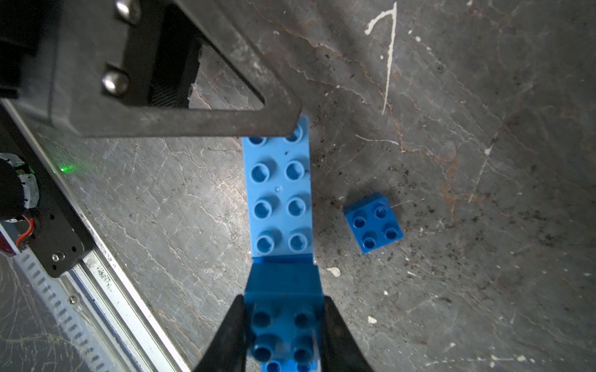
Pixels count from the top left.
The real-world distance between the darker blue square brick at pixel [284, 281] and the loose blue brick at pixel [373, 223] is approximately 3.5 inches.
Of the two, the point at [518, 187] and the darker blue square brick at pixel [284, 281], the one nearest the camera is the darker blue square brick at pixel [284, 281].
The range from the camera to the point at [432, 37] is 5.7 inches.
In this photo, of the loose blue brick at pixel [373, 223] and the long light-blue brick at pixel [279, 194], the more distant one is the loose blue brick.
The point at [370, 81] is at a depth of 6.1 inches.
